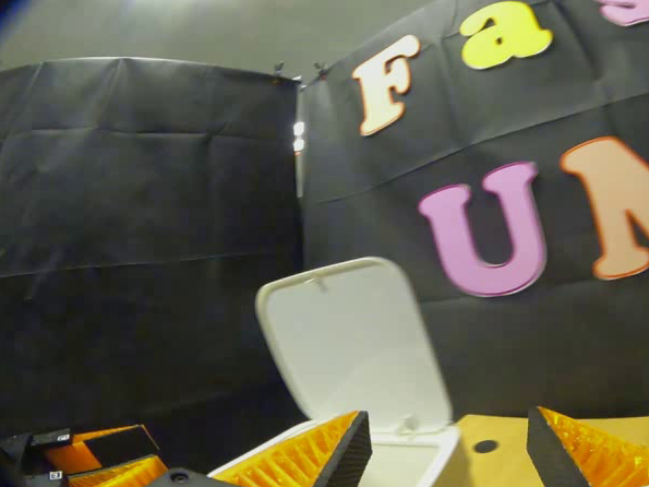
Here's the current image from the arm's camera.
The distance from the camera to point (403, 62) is 113.8 centimetres.
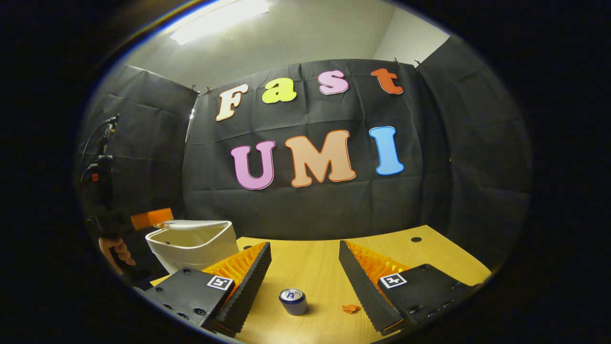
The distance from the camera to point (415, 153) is 85.1 centimetres.
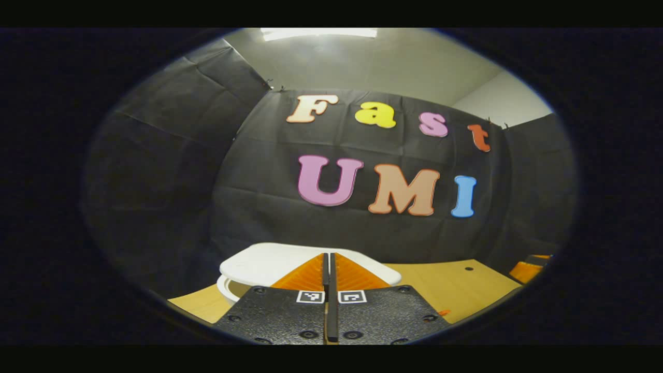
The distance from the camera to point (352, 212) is 80.5 centimetres.
